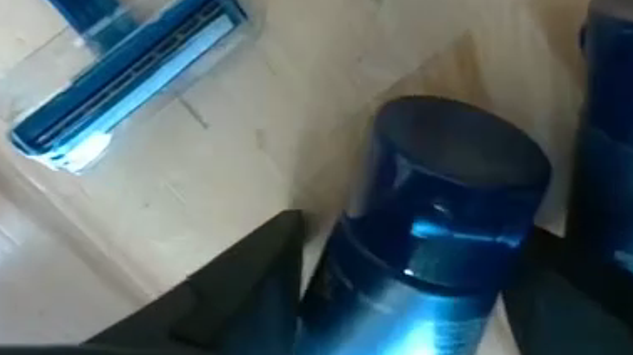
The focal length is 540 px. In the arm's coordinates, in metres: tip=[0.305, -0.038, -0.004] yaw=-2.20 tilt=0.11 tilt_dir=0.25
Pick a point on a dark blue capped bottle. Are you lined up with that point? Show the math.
Dark blue capped bottle: at (456, 195)
Spot straight below the gripper: (401, 234)
Offset right in the image ≈ 0.007 m
Offset up in the image ≈ 0.021 m
Image right, in the arm's axes = (cos(yaw), sin(yaw)) = (cos(-2.20), sin(-2.20)) = (-0.589, -0.808)
Image up, in the arm's axes = (-sin(yaw), cos(yaw)) = (0.808, -0.589)
Move = offset right × image right + offset up × image up = 0.007 × (-0.589, -0.808) + 0.021 × (0.808, -0.589) = (0.013, -0.018) m
Target = tip + move = (0.305, -0.038) + (0.013, -0.018) = (0.318, -0.056) m
Distance to move = √(0.013² + (-0.018)²) = 0.022 m
Lined up (within 0.02 m)? 0.022 ≥ 0.02, so no
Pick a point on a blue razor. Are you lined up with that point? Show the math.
Blue razor: at (113, 86)
Spot straight below the gripper: (401, 234)
Offset right in the image ≈ -0.043 m
Offset up in the image ≈ 0.035 m
Image right, in the arm's axes = (cos(yaw), sin(yaw)) = (cos(-2.20), sin(-2.20)) = (-0.589, -0.808)
Image up, in the arm's axes = (-sin(yaw), cos(yaw)) = (0.808, -0.589)
Move = offset right × image right + offset up × image up = -0.043 × (-0.589, -0.808) + 0.035 × (0.808, -0.589) = (0.054, 0.014) m
Target = tip + move = (0.305, -0.038) + (0.054, 0.014) = (0.359, -0.024) m
Distance to move = √(0.054² + 0.014²) = 0.056 m
Lined up (within 0.02 m)? 0.056 ≥ 0.02, so no
